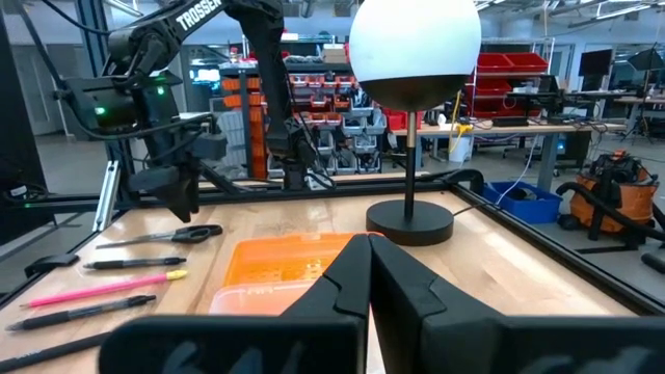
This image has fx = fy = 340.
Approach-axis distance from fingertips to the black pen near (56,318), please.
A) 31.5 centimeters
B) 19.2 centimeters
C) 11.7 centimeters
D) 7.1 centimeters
B
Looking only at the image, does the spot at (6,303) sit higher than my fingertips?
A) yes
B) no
B
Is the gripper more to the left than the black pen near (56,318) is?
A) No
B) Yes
A
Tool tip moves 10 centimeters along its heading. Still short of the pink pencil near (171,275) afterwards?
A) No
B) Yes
B
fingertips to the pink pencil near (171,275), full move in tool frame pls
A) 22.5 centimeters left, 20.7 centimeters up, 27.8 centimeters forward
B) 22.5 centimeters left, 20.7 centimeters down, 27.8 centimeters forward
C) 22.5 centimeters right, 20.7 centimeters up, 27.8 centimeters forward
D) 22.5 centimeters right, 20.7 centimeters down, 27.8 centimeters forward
B
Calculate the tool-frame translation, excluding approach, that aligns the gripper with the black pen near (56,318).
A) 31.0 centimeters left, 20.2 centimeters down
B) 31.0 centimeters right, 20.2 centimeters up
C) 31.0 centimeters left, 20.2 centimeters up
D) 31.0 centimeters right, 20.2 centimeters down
A
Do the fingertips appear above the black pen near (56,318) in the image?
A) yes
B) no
A
